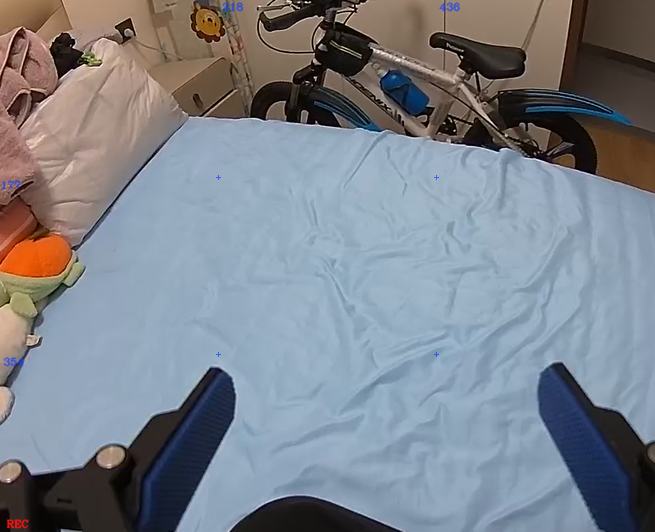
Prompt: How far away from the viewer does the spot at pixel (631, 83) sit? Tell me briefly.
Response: Depth: 1.885 metres.

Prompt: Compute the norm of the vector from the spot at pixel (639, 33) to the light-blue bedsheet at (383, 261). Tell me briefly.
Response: About 2.878 metres, straight-line.

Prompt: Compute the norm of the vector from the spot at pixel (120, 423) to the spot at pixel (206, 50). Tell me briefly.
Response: It comes to 1.488 metres.

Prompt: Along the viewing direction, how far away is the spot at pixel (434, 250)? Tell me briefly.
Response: That's 0.603 metres.

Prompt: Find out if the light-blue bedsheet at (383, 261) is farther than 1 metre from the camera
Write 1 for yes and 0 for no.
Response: 0

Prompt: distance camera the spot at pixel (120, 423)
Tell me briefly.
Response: That's 0.496 metres.

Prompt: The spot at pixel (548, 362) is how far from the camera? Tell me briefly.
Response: The depth is 0.450 metres.

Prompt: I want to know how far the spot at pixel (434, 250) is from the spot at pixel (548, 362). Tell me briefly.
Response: Roughly 0.242 metres in a straight line.

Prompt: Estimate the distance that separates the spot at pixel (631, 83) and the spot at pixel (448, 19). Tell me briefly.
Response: Best guess: 1.778 metres.

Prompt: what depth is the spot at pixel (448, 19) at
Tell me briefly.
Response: 1.093 metres from the camera.

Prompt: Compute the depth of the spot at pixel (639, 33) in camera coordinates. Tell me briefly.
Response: About 1.858 metres from the camera.

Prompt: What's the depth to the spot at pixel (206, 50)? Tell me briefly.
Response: The camera is 1.477 metres from the spot at pixel (206, 50).

